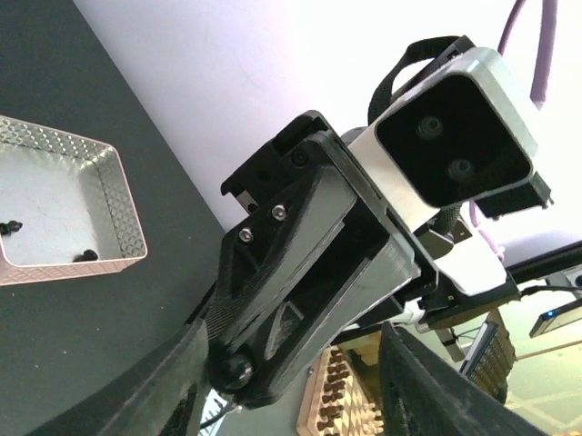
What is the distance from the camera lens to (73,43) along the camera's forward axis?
59.0cm

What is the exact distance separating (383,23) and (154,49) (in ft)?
1.431

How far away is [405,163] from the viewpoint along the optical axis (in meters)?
0.132

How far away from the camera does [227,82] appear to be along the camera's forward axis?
0.690 meters

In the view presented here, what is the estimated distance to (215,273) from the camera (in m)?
0.667

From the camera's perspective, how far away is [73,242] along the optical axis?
43.4 cm

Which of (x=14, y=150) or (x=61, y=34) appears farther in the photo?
(x=61, y=34)

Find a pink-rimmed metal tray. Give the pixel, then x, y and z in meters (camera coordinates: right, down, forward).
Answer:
(119, 204), at (-0.242, -0.022, 0.497)

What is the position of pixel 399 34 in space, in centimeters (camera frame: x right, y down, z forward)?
(18.3, -31.7, 60.2)

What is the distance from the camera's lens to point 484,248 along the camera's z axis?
13.67 inches

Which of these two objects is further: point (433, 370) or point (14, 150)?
point (14, 150)

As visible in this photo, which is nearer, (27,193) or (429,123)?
(429,123)

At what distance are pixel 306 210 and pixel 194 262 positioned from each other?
0.537m

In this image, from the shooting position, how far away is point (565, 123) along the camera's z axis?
0.594 m

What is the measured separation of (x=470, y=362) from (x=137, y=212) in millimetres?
655

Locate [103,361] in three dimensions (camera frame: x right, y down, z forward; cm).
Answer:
(-21.8, 16.3, 40.6)

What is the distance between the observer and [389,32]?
60.3cm

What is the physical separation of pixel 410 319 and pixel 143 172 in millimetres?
483
